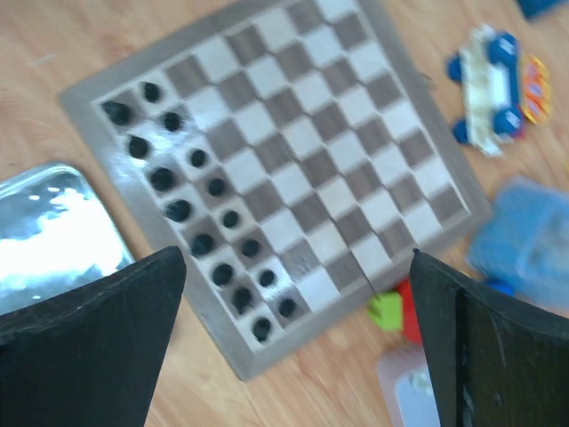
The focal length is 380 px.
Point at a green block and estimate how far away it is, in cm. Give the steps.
Position in the image: (386, 302)
Endpoints: (385, 293), (385, 331)
Apparent span = 331 - 293 = 38 px
Actual span ≈ 3.5 cm
Depth = focal length * actual span / apparent span = 380 * 3.5 / 38 = 35.0 cm
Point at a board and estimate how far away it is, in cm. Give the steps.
Position in the image: (263, 128)
Endpoints: (199, 21), (374, 292)
Apparent span = sqrt((374 - 199)^2 + (292 - 21)^2) = 323 px
Actual span ≈ 28.3 cm
Depth = focal length * actual span / apparent span = 380 * 28.3 / 323 = 33.3 cm
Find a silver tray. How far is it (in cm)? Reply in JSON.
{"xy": [30, 242], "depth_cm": 32.1}
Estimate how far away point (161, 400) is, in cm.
34.6
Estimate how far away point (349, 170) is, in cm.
34.7
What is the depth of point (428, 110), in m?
0.361
